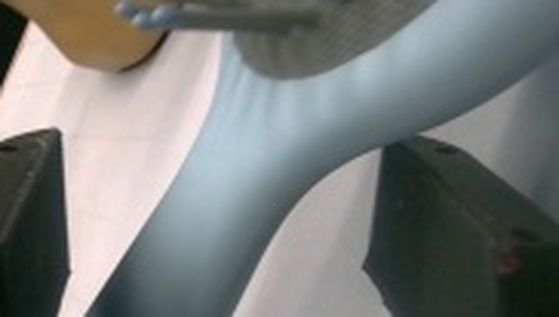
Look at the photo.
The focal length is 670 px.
quick check: point (66, 109) or point (204, 293) closer to cam? Tell me briefly.
Answer: Point (204, 293), I think.
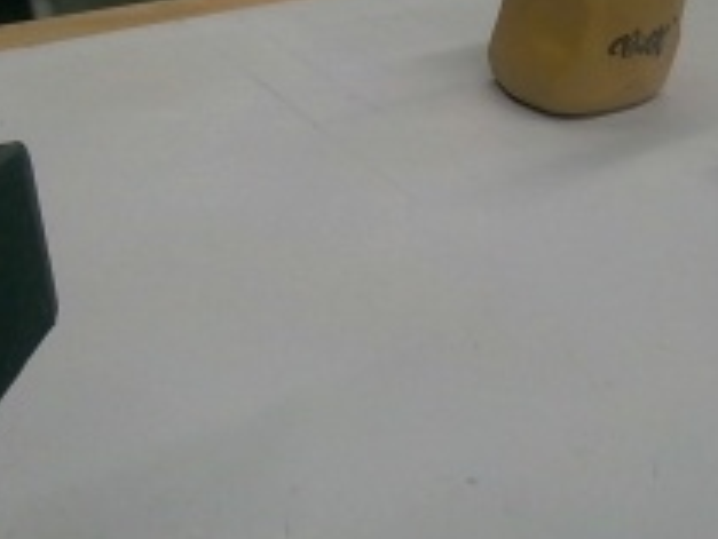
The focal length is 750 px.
quick check: point (551, 197) or point (413, 351) closer to cam? Tell me briefly.
Answer: Point (413, 351), I think.
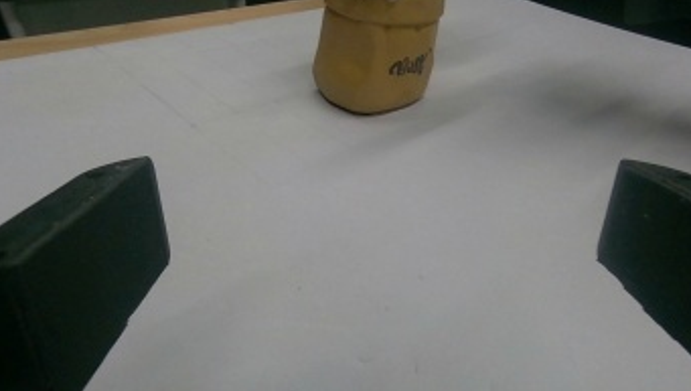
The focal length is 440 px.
quick check: point (219, 203) or point (673, 250) closer to cam? Tell me briefly.
Answer: Point (673, 250), I think.
